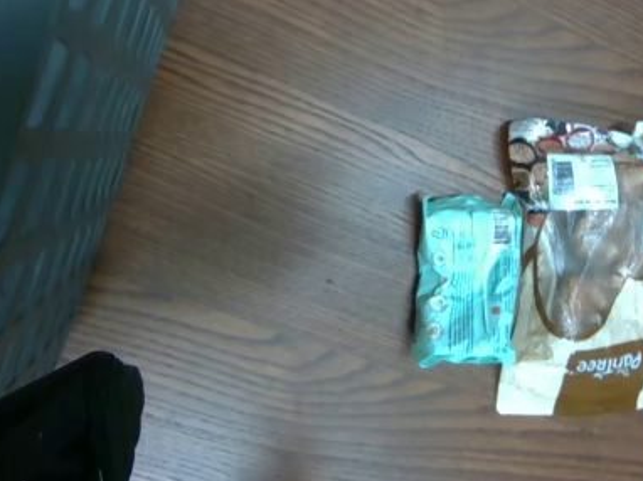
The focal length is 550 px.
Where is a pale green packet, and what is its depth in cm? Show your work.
Pixel: (472, 226)
Endpoints: (464, 362), (471, 196)
Apparent span = sqrt((471 - 464)**2 + (362 - 196)**2) = 166 px
Physical span ~ 11.5 cm
Depth = focal length * physical span / apparent span = 550 * 11.5 / 166 = 38.1 cm
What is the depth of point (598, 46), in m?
0.419
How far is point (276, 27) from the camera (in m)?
0.371
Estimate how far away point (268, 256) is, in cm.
37.9
